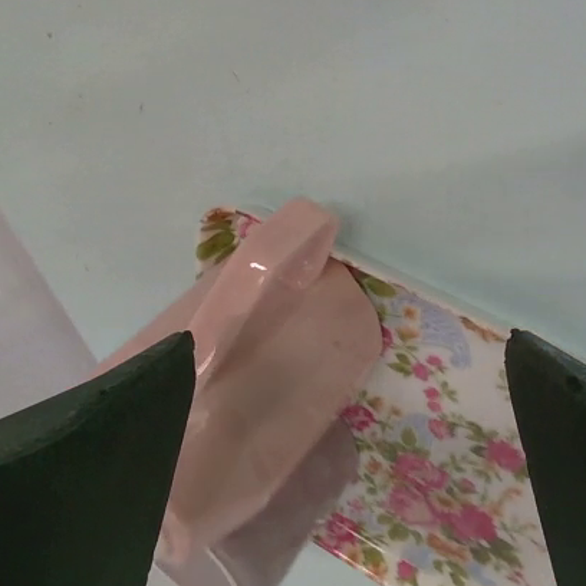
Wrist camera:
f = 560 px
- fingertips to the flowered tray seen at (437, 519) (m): 0.184
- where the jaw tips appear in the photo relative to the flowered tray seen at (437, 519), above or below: above
